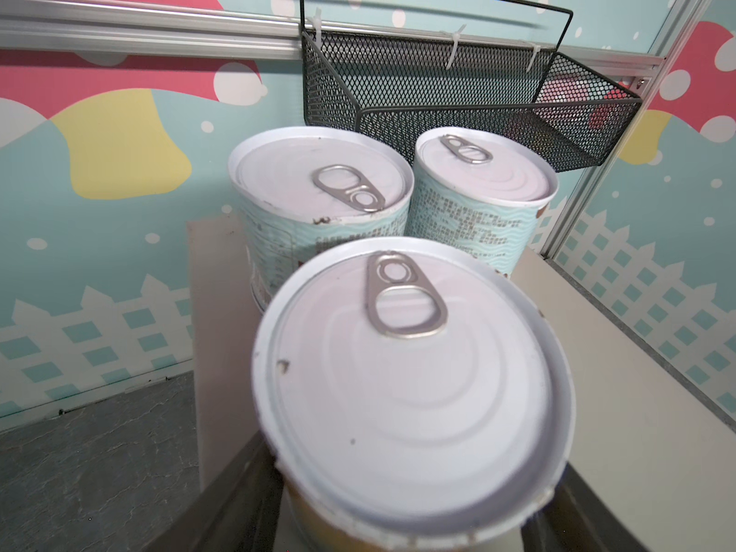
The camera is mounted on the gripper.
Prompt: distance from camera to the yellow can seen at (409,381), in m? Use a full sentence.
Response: The distance between the lens and the yellow can seen at (409,381) is 0.071 m.

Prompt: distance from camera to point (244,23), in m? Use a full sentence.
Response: The distance between the lens and point (244,23) is 0.282 m.

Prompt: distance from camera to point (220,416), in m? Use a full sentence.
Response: The distance between the lens and point (220,416) is 0.122 m.

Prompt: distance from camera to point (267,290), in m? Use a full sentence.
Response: The distance between the lens and point (267,290) is 0.137 m.

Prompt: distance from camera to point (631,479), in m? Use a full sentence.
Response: The distance between the lens and point (631,479) is 0.113 m.

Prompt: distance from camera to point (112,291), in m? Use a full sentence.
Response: The distance between the lens and point (112,291) is 0.428 m.

